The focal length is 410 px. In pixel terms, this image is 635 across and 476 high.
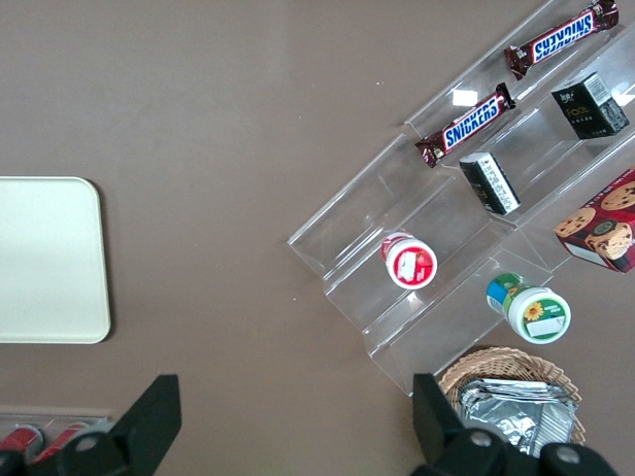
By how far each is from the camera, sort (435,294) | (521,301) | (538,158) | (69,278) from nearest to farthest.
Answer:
1. (521,301)
2. (435,294)
3. (538,158)
4. (69,278)

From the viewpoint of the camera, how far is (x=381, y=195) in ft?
1.966

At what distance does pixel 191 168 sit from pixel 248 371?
0.327 meters

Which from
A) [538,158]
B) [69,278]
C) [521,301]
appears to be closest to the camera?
[521,301]

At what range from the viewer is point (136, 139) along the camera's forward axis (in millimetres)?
599

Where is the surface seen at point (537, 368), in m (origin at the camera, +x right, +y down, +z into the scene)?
(0.319, 0.189, 0.590)

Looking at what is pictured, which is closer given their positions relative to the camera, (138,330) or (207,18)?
(207,18)

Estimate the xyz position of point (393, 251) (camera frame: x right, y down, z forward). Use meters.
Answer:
(0.078, 0.014, 0.418)

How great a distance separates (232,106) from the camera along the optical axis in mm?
586

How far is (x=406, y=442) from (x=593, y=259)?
1.431 ft

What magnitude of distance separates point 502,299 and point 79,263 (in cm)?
59.1

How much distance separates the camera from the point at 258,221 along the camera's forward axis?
613 mm

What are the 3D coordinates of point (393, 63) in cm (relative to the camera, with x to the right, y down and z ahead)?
(10.6, -24.5, 57.1)

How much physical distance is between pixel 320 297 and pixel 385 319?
4.20 inches

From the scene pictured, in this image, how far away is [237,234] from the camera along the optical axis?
0.618 meters

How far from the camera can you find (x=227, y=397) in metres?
0.661

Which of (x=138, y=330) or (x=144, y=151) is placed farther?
(x=138, y=330)

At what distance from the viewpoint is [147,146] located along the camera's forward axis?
600 millimetres

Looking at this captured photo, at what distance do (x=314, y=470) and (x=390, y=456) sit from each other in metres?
0.126

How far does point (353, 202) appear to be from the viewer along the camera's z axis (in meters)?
0.601

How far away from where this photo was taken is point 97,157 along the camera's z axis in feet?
1.982

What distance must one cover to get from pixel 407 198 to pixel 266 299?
10.36 inches

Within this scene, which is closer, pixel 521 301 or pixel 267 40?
pixel 521 301
